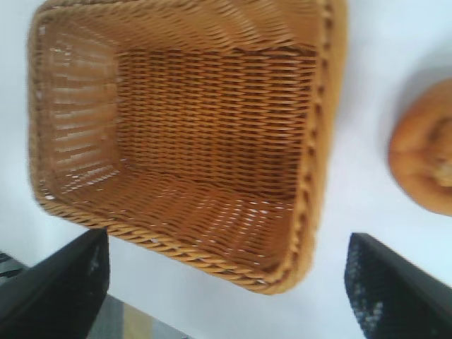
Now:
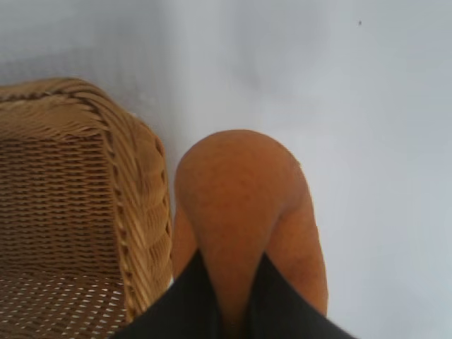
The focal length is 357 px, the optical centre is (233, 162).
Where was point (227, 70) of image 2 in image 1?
out of view
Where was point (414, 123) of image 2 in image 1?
out of view
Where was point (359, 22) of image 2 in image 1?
out of view
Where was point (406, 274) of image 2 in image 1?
out of view
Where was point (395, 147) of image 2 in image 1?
out of view
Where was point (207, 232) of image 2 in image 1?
moved
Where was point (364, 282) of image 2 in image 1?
out of view
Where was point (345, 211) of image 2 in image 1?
out of view
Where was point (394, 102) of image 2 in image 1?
out of view
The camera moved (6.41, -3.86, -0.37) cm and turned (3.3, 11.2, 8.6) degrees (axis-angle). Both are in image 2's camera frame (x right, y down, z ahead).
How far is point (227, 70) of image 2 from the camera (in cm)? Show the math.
Match in image 1: out of view, so can't triangulate
Depth by eye ~ 25.4 cm
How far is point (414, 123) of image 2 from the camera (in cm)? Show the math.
Match in image 1: out of view, so can't triangulate
Depth by eye ~ 22.6 cm
